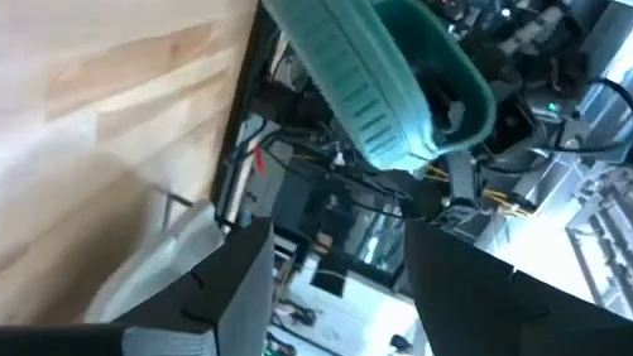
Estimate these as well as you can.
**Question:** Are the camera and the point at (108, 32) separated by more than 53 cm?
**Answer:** No

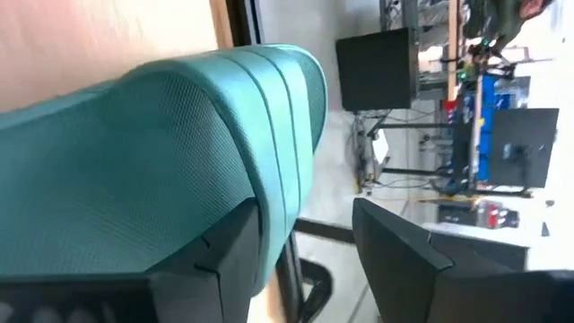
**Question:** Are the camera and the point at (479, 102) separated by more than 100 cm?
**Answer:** Yes

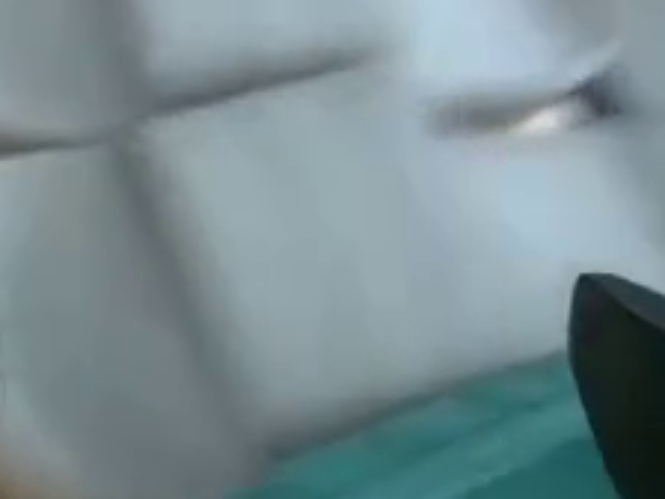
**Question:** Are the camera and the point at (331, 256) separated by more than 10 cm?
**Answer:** Yes

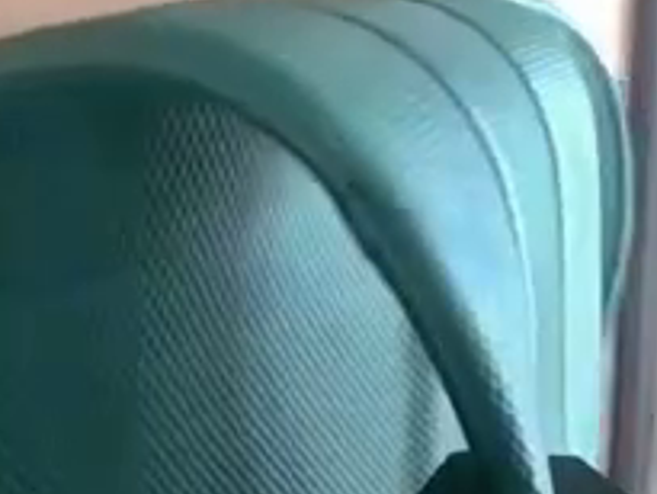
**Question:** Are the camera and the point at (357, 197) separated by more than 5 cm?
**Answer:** Yes

